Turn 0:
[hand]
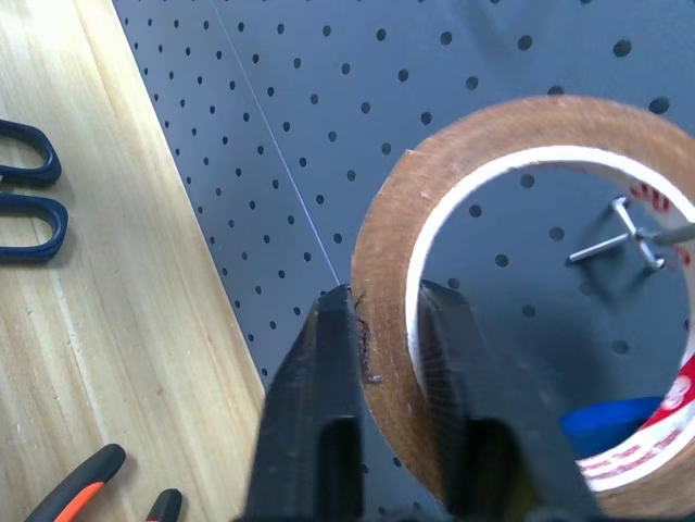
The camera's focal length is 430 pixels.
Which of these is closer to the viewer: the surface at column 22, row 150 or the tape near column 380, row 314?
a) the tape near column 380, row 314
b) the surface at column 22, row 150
a) the tape near column 380, row 314
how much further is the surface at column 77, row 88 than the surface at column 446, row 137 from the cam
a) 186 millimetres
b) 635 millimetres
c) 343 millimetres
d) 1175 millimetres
a) 186 millimetres
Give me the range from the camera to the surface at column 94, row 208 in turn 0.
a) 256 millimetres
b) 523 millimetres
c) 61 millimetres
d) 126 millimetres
a) 256 millimetres
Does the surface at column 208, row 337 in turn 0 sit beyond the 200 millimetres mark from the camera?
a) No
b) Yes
b) Yes
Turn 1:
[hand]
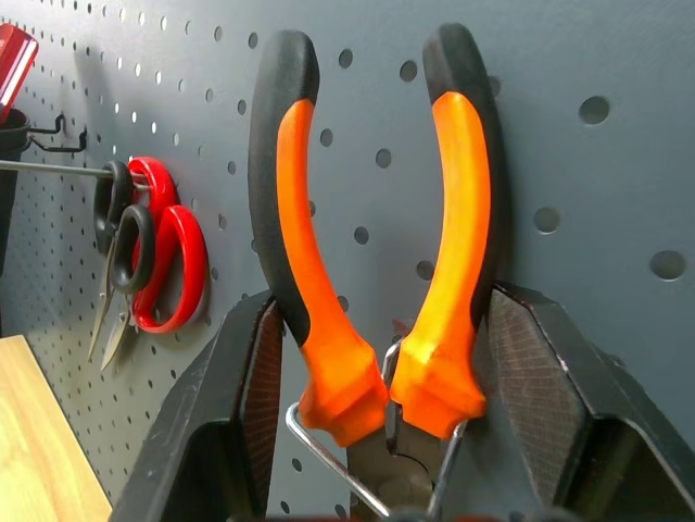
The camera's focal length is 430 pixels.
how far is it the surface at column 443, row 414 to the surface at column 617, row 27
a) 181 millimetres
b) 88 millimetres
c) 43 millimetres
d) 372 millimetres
b) 88 millimetres
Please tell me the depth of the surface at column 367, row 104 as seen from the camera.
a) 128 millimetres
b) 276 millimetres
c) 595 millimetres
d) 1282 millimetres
a) 128 millimetres
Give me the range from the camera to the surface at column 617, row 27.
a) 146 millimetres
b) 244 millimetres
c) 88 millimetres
c) 88 millimetres
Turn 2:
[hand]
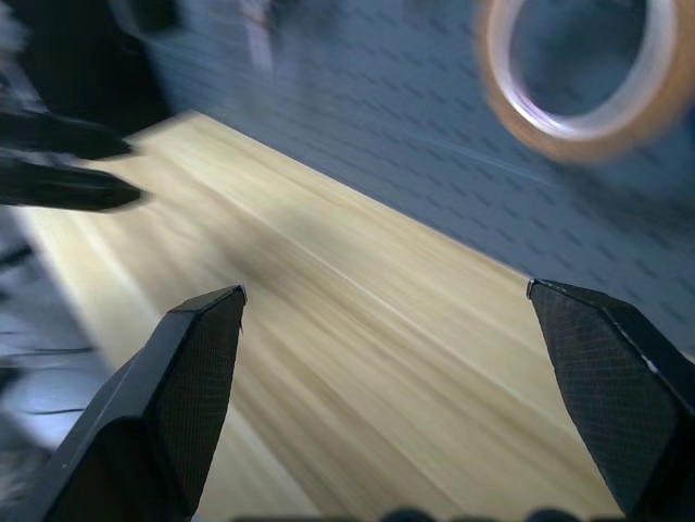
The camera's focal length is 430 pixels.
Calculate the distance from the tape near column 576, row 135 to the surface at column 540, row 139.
18 millimetres
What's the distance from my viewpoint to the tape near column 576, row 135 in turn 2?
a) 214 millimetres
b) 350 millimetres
a) 214 millimetres
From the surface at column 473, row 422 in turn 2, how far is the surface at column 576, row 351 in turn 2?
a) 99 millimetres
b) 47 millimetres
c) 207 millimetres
c) 207 millimetres
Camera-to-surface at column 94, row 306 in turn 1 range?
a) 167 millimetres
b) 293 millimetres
b) 293 millimetres
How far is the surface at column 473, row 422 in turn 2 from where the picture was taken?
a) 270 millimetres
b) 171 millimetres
a) 270 millimetres
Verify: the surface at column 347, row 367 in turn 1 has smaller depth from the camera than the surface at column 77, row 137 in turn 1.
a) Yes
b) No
a) Yes
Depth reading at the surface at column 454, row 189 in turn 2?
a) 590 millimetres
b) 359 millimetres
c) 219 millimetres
b) 359 millimetres
